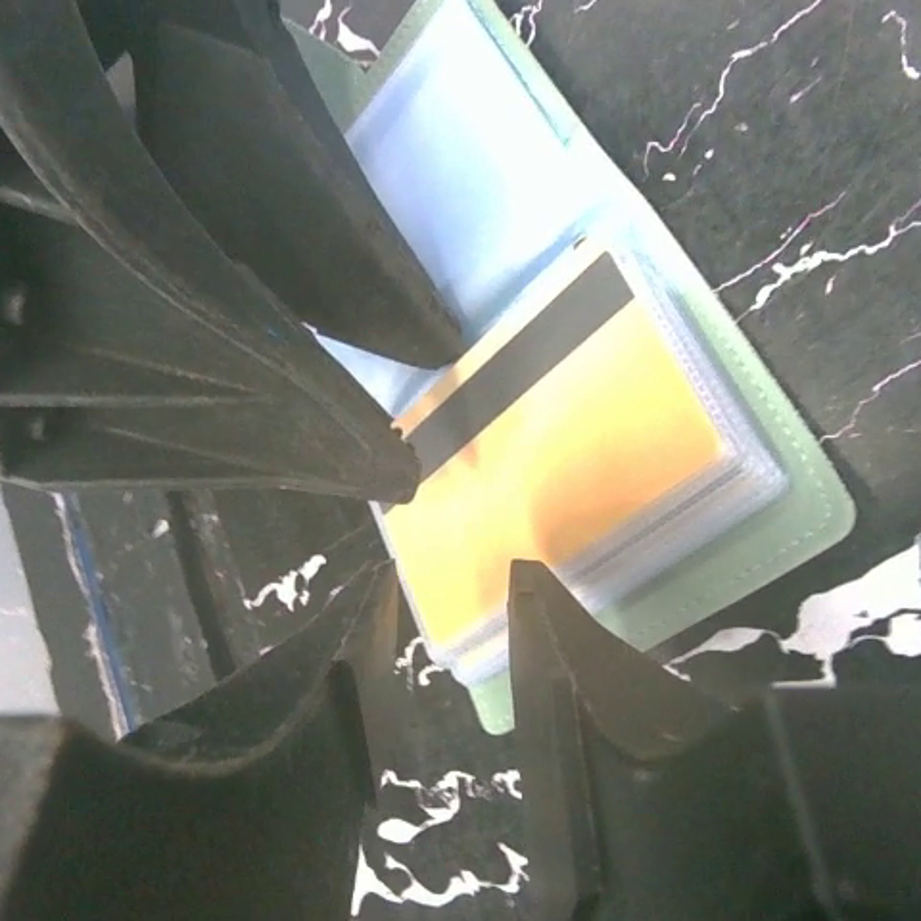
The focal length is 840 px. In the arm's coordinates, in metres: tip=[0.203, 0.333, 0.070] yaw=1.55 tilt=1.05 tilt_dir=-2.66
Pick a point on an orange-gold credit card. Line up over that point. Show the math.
Orange-gold credit card: pixel (565, 432)
Spot straight below the gripper: (581, 543)
Gap right in the image ≈ 0.006 m
Gap up in the image ≈ 0.025 m
Image right, in the arm's axes = (cos(yaw), sin(yaw)) = (cos(1.55), sin(1.55)) = (0.021, 1.000)
Image up, in the arm's axes = (-sin(yaw), cos(yaw)) = (-1.000, 0.021)
Move = gap right × image right + gap up × image up = 0.006 × (0.021, 1.000) + 0.025 × (-1.000, 0.021) = (-0.025, 0.007) m
Goal = tip + move = (0.203, 0.333) + (-0.025, 0.007) = (0.178, 0.340) m
Distance to move = √((-0.025)² + 0.007²) = 0.026 m
Lined up to begin with (within 0.02 m)? 0.026 ≥ 0.02, so no
